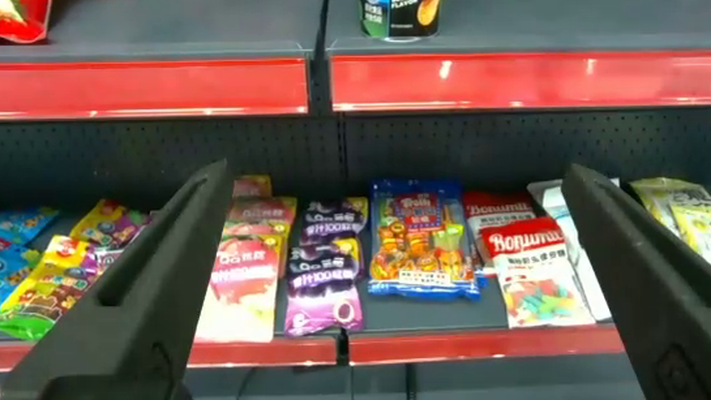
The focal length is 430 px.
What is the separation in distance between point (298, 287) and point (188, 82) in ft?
1.251

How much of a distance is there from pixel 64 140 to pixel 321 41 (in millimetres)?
571

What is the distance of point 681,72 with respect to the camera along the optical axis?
307mm

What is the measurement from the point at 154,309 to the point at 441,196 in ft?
2.210

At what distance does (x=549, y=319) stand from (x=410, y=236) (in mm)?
230

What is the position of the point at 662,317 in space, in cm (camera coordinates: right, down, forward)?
(6.1, 2.3, 8.2)

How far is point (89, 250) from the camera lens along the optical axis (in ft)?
2.272

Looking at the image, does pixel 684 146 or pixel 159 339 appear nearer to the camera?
pixel 159 339

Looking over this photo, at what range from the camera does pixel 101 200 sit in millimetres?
777

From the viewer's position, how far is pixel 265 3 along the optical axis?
395 mm

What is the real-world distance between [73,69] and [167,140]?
0.401 metres

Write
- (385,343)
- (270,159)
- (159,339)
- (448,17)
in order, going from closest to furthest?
(159,339), (448,17), (385,343), (270,159)

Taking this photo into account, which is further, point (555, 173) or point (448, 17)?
point (555, 173)

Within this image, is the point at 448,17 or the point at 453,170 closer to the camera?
the point at 448,17

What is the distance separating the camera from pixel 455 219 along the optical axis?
0.691 m

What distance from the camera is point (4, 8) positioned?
32.8 cm

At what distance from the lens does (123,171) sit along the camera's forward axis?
74.5 cm

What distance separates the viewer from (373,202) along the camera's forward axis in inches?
28.16

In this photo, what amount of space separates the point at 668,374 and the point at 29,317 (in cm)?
76.7

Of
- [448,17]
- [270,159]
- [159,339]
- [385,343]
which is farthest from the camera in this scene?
[270,159]

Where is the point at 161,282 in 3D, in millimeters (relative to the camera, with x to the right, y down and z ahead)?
(-38, 16, 84)

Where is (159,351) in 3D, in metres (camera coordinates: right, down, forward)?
(-0.037, 0.029, 0.082)

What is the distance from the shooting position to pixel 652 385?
8.6 centimetres
